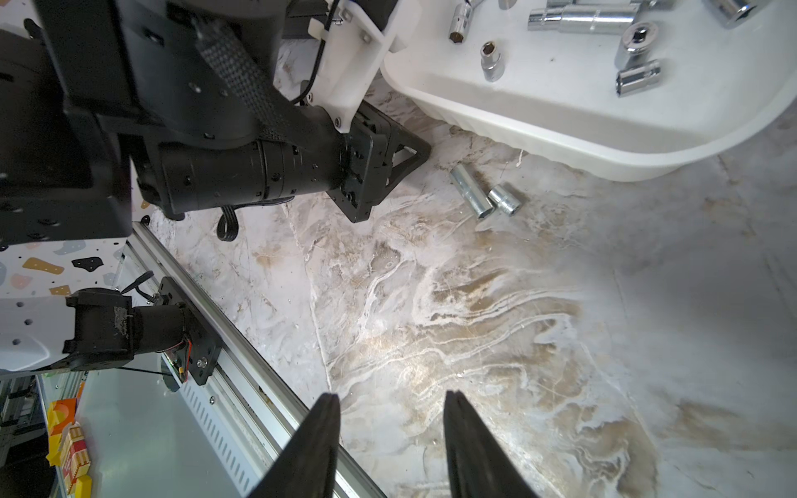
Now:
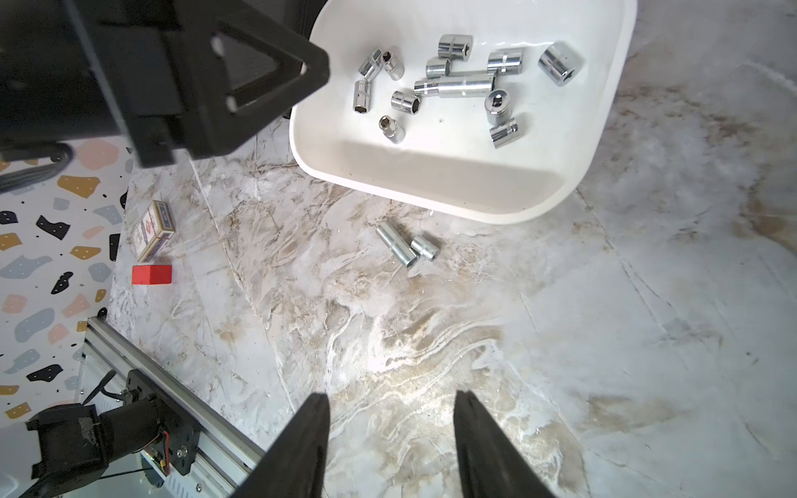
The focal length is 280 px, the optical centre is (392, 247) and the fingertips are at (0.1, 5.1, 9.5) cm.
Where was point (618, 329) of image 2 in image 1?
[740, 331]
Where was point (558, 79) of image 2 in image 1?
[728, 18]
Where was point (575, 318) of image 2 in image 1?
[683, 308]
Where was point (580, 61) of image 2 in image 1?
out of view
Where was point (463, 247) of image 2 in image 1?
[550, 206]
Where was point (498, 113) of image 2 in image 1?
[636, 50]
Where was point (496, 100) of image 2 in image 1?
[638, 35]
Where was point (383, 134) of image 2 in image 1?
[480, 64]
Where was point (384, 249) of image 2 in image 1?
[453, 196]
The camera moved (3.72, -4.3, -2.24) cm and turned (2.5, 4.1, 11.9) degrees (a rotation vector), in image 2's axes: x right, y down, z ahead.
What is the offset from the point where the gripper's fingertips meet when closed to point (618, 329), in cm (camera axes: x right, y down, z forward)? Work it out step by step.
In image 1: (740, 331)
Lens distortion: small
With the camera's turn undone = (740, 331) rotated by (-2.5, -4.1, -11.9) degrees = (706, 270)
Shift in x = 706 − 618 = 88 px
Pixels from centre = 706 − 392 = 314 px
Depth = (focal length × move right − pixels from centre × move ahead) ÷ shift = (280 × 3.72 − 314 × (-2.24)) ÷ 88 = (1041.6 − (-703.36)) ÷ 88 = 1744.96 ÷ 88 = 19.8 cm
Right of the camera ≈ 16.0 cm
Down from the camera ≈ 5.4 cm
Offset = (right, down, depth) − fingertips = (16.0, 5.4, 19.8) − (0.1, 5.1, 9.5) = (15.9, 0.3, 10.3) cm
If I closed now, would that point be between the fingertips? no
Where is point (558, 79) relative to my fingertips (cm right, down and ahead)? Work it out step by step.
In image 1: (728, 18)
Lens distortion: small
With the camera's turn undone = (728, 18) rotated by (-2.5, -4.1, -11.9) degrees = (627, -2)
Shift in y = -2 − 79 = -81 px
Pixels from centre = -2 − 247 = -249 px
Depth = (focal length × move down − pixels from centre × move ahead) ÷ shift = (280 × (-4.3) − (-249) × (-2.24)) ÷ (-81) = (-1204 − 557.76) ÷ (-81) = -1761.76 ÷ (-81) = 21.8 cm
Right of the camera ≈ 13.0 cm
Down from the camera ≈ -12.2 cm
Offset = (right, down, depth) − fingertips = (13.0, -12.2, 21.8) − (0.1, 5.1, 9.5) = (12.9, -17.3, 12.3) cm
If I closed now, would that point be between the fingertips? no
